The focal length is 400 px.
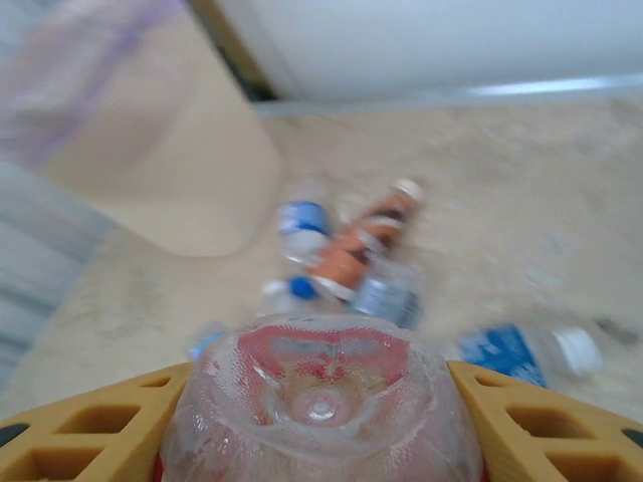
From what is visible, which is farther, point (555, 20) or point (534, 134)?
point (555, 20)

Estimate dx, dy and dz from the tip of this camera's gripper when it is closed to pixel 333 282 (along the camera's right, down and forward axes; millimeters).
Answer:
(13, 10, 304)

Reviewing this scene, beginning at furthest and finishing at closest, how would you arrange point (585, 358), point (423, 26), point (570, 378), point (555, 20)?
point (423, 26) > point (555, 20) > point (570, 378) > point (585, 358)

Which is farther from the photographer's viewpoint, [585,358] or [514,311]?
[514,311]

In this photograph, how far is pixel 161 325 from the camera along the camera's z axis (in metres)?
0.557

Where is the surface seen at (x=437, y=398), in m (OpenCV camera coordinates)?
(0.021, 0.029, 0.071)

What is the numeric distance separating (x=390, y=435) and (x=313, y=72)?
741mm

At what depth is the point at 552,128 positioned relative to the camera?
1.459ft

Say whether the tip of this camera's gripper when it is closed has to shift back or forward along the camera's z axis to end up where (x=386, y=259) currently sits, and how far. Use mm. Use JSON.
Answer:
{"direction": "forward", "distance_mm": 306}

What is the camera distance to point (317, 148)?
0.609 metres

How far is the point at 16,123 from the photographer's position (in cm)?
34.0

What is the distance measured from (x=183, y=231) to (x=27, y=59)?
24.1 centimetres

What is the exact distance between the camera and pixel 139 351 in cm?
55.2

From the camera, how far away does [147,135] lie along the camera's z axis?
39.6 cm

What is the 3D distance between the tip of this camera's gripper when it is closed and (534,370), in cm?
24.9

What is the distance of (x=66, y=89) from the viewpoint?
33.1 cm

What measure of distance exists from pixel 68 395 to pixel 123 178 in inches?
14.38

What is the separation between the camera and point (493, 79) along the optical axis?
58.1cm

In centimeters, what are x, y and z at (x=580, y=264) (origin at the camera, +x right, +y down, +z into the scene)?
(23.8, 2.4, 35.8)

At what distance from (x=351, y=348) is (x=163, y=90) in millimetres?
398

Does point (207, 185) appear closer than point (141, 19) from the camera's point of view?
No

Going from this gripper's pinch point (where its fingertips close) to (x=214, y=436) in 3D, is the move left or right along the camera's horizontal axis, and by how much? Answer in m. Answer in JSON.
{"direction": "left", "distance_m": 0.018}

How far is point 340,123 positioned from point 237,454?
59.8cm

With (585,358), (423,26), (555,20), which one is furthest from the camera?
(423,26)

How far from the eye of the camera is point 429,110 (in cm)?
54.4

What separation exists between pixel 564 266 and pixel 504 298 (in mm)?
60

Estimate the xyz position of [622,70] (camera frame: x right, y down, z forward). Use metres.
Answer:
(0.360, -0.199, 0.466)
